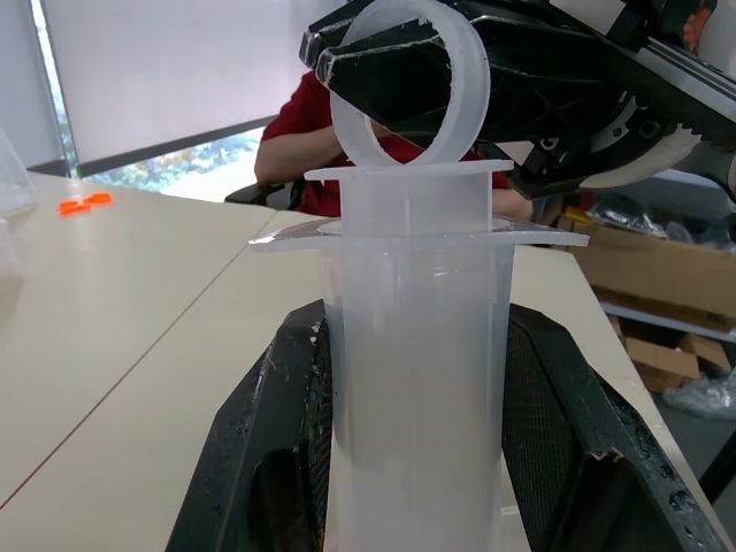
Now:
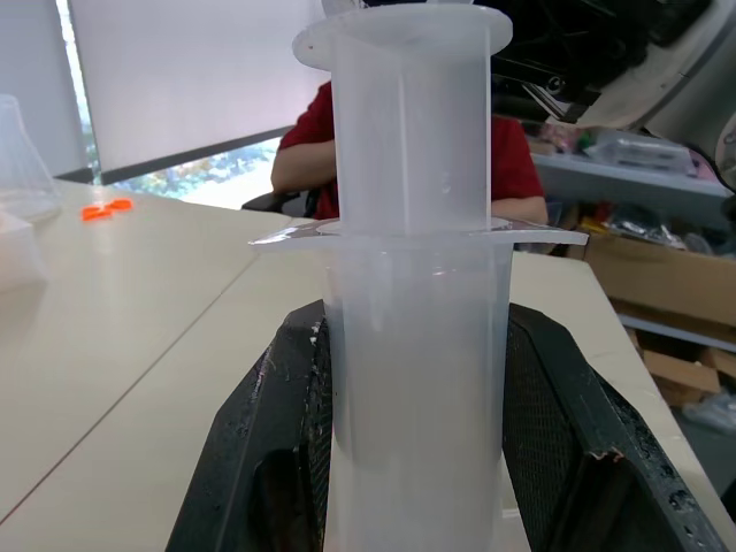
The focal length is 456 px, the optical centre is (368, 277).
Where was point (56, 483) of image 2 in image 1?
[37, 488]
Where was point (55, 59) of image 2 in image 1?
[27, 46]
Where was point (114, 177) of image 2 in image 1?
[93, 169]
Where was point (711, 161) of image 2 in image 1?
moved
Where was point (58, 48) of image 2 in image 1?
[28, 38]
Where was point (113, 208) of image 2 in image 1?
[92, 202]
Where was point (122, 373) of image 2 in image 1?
[104, 372]
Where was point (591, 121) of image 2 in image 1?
moved
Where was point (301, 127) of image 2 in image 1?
[285, 117]
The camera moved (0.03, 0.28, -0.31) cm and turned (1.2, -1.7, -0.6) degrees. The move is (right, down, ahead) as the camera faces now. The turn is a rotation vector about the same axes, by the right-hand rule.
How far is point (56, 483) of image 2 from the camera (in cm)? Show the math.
In image 1: (37, 488)
Lens distortion: small
Without the rotation = (37, 488) rotated by (-1.2, 1.7, 0.6) degrees = (52, 492)
Shift in y = 492 - 483 = 9 px, too small to triangulate
Depth ≈ 23.3 cm
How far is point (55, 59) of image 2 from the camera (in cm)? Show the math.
In image 1: (27, 46)
Lens distortion: small
Without the rotation = (27, 46) rotated by (-1.2, 1.7, 0.6) degrees = (53, 59)
Shift in x = 53 - 55 = -2 px, too small to triangulate
Depth ≈ 76.0 cm
